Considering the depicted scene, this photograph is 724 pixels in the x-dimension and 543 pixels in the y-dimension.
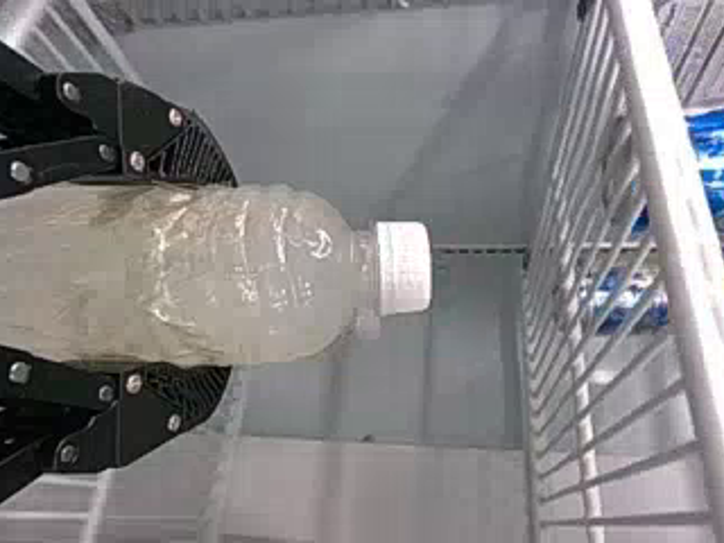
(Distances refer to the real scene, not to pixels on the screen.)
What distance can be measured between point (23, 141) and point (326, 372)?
1.349ft

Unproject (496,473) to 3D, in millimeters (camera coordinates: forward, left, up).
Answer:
(416, -116, -175)

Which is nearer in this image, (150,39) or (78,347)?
(78,347)

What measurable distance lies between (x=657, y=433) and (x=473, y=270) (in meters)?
0.229

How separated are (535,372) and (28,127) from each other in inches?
15.49

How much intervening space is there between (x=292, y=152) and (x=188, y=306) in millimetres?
275

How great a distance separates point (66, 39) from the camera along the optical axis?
29.4 cm

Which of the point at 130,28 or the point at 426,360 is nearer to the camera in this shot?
the point at 130,28

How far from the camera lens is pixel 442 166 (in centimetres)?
39.1

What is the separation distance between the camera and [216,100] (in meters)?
0.353

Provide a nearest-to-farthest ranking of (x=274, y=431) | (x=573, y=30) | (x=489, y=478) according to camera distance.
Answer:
(x=573, y=30), (x=489, y=478), (x=274, y=431)

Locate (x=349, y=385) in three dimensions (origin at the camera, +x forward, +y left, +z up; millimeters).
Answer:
(501, 12, -116)

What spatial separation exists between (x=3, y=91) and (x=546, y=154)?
339mm

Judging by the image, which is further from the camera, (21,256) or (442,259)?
(442,259)

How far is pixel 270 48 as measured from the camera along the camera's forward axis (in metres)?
0.308

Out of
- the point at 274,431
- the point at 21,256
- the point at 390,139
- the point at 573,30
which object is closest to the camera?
the point at 21,256

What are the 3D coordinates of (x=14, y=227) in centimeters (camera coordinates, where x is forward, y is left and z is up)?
(14.1, 9.5, 1.2)

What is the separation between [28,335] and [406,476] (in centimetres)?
35.6

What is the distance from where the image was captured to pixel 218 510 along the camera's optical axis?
444 millimetres

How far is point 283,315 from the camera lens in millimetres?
145

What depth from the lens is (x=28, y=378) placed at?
0.347 ft

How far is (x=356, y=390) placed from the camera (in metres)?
0.497

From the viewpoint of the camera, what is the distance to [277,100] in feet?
1.142
